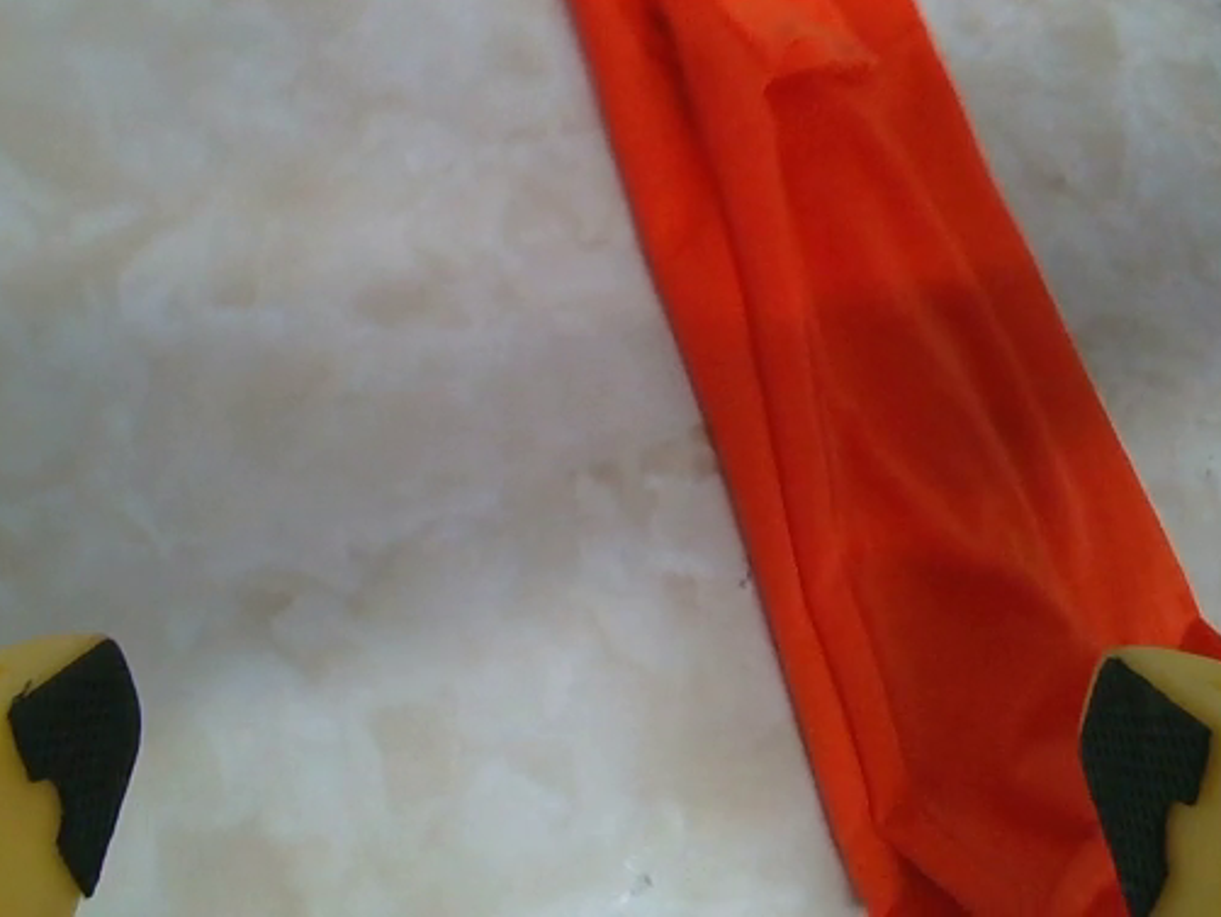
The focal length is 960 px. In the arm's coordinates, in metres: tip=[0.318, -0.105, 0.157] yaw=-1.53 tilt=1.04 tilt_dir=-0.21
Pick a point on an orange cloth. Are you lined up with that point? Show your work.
Orange cloth: at (947, 521)
Going straight down, the gripper lands at: (344, 802)
Offset right in the picture ≈ 0.167 m
Offset up in the picture ≈ 0.083 m
Picture right, in the arm's axes = (cos(yaw), sin(yaw)) = (cos(-1.53), sin(-1.53)) = (0.041, -0.999)
Picture up, in the arm's axes = (-sin(yaw), cos(yaw)) = (0.999, 0.041)
Move = offset right · picture right + offset up · picture up = 0.167 · (0.041, -0.999) + 0.083 · (0.999, 0.041) = (0.090, -0.163) m
Goal = tip + move = (0.318, -0.105) + (0.090, -0.163) = (0.408, -0.268) m
Distance to move = √(0.090² + (-0.163)²) = 0.186 m
Lined up (within 0.02 m)? 0.186 ≥ 0.02, so no
